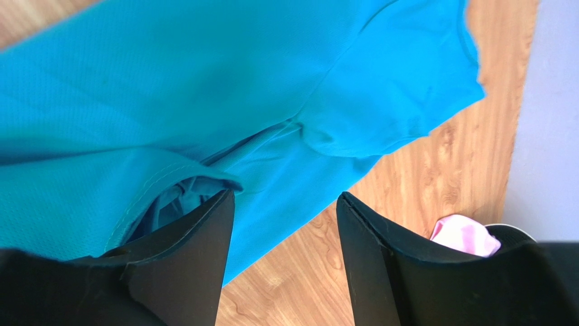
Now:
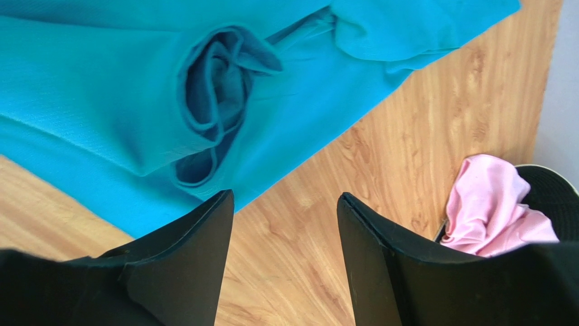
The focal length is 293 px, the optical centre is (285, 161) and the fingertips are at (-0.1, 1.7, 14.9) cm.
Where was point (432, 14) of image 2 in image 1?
[400, 108]
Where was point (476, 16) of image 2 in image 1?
[444, 105]
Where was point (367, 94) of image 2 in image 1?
[338, 182]
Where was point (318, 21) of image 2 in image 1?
[284, 125]
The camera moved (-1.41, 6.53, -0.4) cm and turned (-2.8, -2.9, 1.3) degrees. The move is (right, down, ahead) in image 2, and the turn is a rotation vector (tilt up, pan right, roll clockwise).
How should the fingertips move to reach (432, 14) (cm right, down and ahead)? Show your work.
Match in image 1: (400, 108)
Lens distortion: small
Corrected for the turn = (400, 108) rotated by (2.8, 2.9, -1.3) degrees = (417, 89)
Shift in y = 89 - 14 = 75 px
Pixels from centre = 89 - 161 = -72 px
Depth = (focal length * move down - pixels from centre * move ahead) / shift = (293 * 6.53 - (-72) * (-0.4)) / 75 = (1913.29 - 28.8) / 75 = 1884.49 / 75 = 25.1 cm
Right of the camera ~ 12.7 cm
Down from the camera ~ -12.8 cm
Offset = (right, down, depth) - fingertips = (12.7, -12.8, 25.1) - (-0.1, 1.7, 14.9) = (12.8, -14.5, 10.2) cm
Between the fingers? no
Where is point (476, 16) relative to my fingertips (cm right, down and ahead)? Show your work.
Match in image 1: (444, 105)
Lens distortion: small
Corrected for the turn = (444, 105) rotated by (2.8, 2.9, -1.3) degrees = (464, 84)
Shift in y = 84 - 16 = 68 px
Pixels from centre = 84 - 161 = -77 px
Depth = (focal length * move down - pixels from centre * move ahead) / shift = (293 * 6.53 - (-77) * (-0.4)) / 68 = (1913.29 - 30.8) / 68 = 1882.49 / 68 = 27.7 cm
Right of the camera ~ 18.4 cm
Down from the camera ~ -14.0 cm
Offset = (right, down, depth) - fingertips = (18.4, -14.0, 27.7) - (-0.1, 1.7, 14.9) = (18.5, -15.7, 12.8) cm
Between the fingers? no
